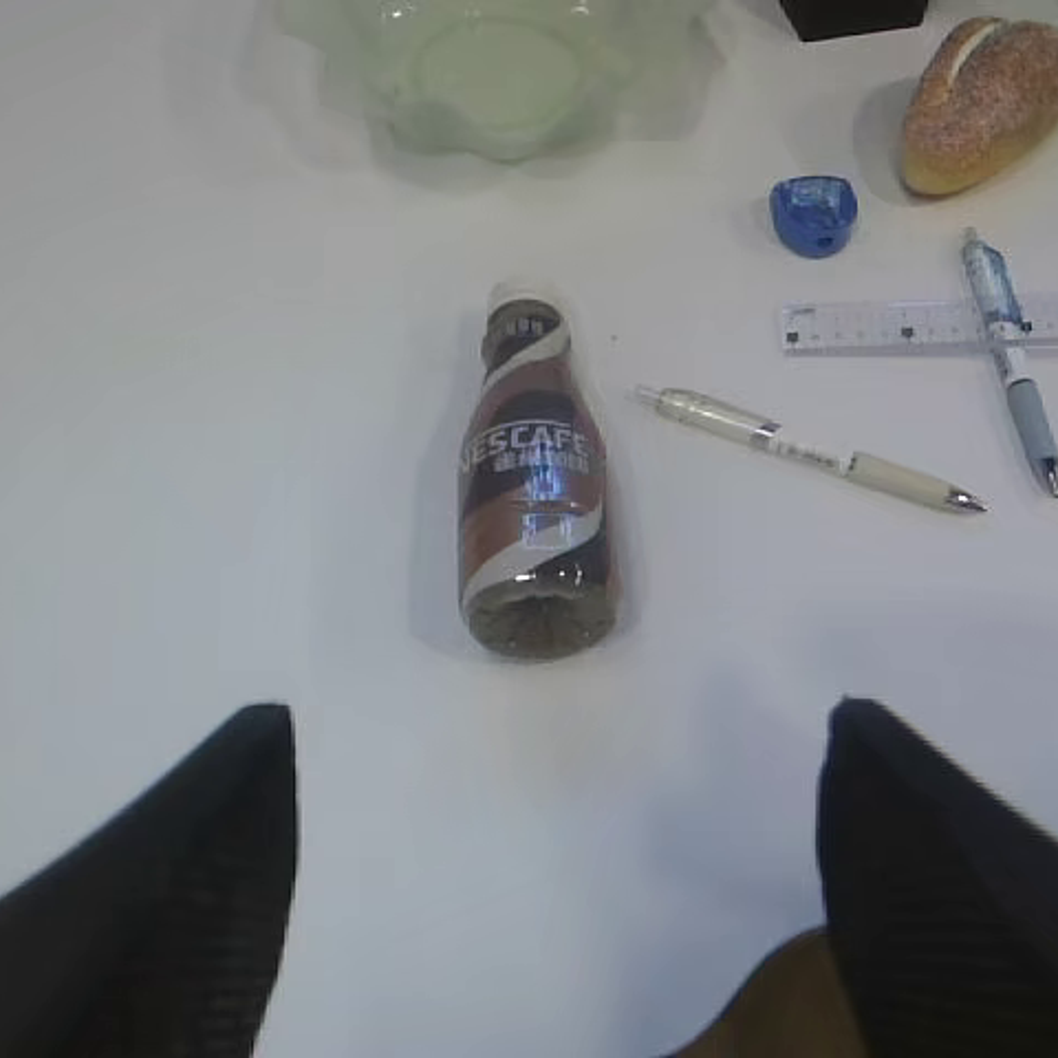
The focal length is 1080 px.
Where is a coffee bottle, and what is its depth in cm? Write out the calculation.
Pixel: (536, 490)
Opposite edges: (457, 478), (607, 478)
Size in the image = 607 - 457 = 150 px
Actual size ≈ 5.5 cm
Distance from the camera = focal length · actual size / size in the image = 1080 · 5.5 / 150 = 39.6 cm
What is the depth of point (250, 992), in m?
0.103
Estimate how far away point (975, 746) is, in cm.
38.9
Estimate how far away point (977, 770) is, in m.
0.384
